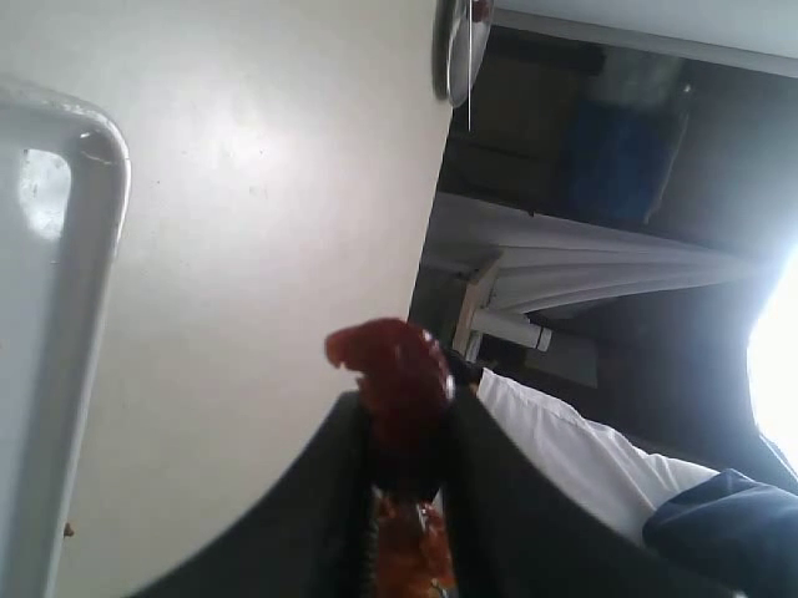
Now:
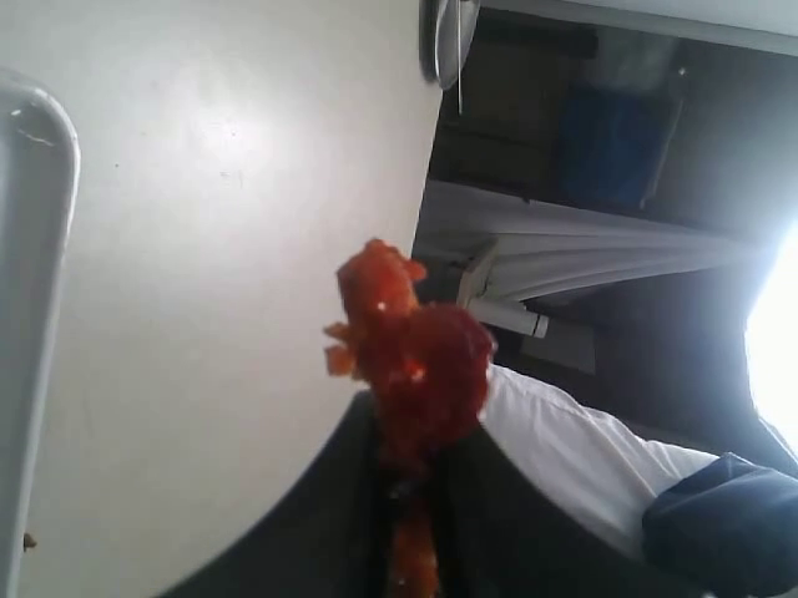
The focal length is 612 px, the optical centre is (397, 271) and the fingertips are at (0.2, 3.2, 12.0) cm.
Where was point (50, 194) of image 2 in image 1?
[104, 209]
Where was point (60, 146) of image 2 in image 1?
[115, 165]
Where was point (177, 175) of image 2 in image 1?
[210, 190]
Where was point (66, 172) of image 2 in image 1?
[119, 189]
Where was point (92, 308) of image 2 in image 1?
[132, 312]
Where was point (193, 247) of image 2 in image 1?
[221, 257]
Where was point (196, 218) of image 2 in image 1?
[225, 230]
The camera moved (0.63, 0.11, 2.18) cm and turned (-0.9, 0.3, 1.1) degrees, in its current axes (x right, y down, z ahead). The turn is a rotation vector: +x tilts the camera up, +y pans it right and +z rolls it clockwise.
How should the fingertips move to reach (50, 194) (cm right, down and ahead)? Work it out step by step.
Same point in image 1: (104, 209)
Lens distortion: small
With the camera's turn undone = (104, 209) rotated by (0.9, -0.3, -1.1) degrees = (98, 205)
Parallax in x = 98 - 50 = 48 px
Pixels from centre = 98 - 397 = -299 px
Depth = (focal length × move right - pixels from centre × move ahead) / parallax = (612 × 0.63 - (-299) × 2.18) / 48 = (385.56 - (-651.82)) / 48 = 1037.38 / 48 = 21.6 cm
Right of the camera ≈ -12.0 cm
Down from the camera ≈ -2.7 cm
From the fingertips = (right, down, depth) - fingertips = (-12.0, -2.7, 21.6) - (0.2, 3.2, 12.0) = (-12.2, -5.9, 9.6) cm
Is that point where the fingertips would close? no
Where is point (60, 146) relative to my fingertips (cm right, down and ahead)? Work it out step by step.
Same point in image 1: (115, 165)
Lens distortion: small
With the camera's turn undone = (115, 165) rotated by (0.9, -0.3, -1.1) degrees = (108, 160)
Parallax in x = 108 - 60 = 48 px
Pixels from centre = 108 - 397 = -289 px
Depth = (focal length × move right - pixels from centre × move ahead) / parallax = (612 × 0.63 - (-289) × 2.18) / 48 = (385.56 - (-630.02)) / 48 = 1015.58 / 48 = 21.2 cm
Right of the camera ≈ -11.5 cm
Down from the camera ≈ -4.3 cm
From the fingertips = (right, down, depth) - fingertips = (-11.5, -4.3, 21.2) - (0.2, 3.2, 12.0) = (-11.7, -7.5, 9.2) cm
Is that point where the fingertips would close? no
